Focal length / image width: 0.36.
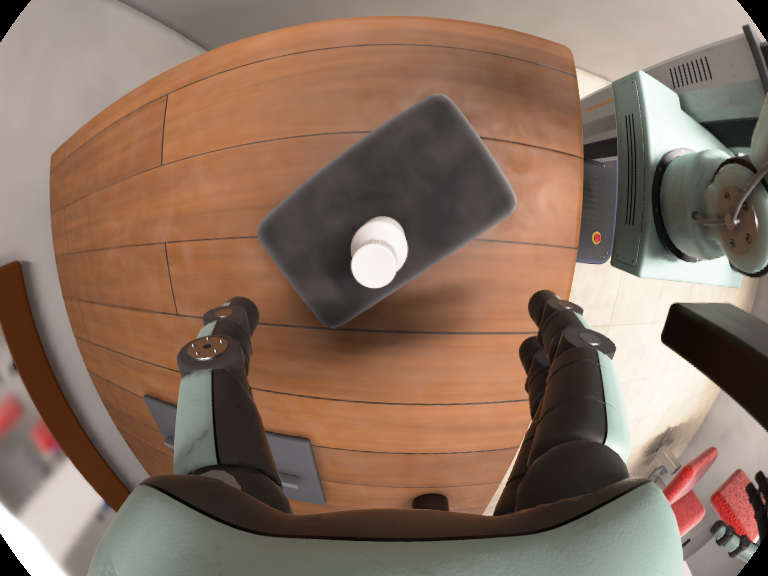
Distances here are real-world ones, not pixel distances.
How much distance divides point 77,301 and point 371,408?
65.3 cm

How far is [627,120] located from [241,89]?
0.525 m

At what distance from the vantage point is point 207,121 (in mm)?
225

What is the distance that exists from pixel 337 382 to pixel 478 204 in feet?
0.808

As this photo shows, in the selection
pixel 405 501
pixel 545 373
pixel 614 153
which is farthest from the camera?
pixel 614 153

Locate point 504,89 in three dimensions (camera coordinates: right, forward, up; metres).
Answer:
(0.119, 0.203, 0.196)

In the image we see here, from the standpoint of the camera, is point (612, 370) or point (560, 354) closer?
point (612, 370)

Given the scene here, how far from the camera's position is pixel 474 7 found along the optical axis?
1.883 ft

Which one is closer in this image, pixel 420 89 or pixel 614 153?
pixel 420 89

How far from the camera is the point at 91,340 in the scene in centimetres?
34.7

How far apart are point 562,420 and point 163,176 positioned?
1.340 ft

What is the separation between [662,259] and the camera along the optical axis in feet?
0.845

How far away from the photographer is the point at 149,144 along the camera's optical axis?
0.759ft

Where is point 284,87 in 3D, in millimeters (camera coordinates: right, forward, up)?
(-101, 214, 203)

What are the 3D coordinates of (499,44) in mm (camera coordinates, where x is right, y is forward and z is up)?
(119, 186, 251)

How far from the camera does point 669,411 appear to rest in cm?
137.6

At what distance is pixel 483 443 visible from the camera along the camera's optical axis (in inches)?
13.12

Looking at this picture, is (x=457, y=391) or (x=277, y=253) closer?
(x=277, y=253)

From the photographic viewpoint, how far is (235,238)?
0.265 metres

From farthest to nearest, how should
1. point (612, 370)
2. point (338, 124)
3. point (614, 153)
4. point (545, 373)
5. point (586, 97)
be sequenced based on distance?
point (614, 153) > point (586, 97) > point (338, 124) > point (545, 373) > point (612, 370)

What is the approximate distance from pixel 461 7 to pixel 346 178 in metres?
1.043

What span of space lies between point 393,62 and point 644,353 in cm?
210.0

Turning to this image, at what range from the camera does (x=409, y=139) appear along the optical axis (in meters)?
0.197
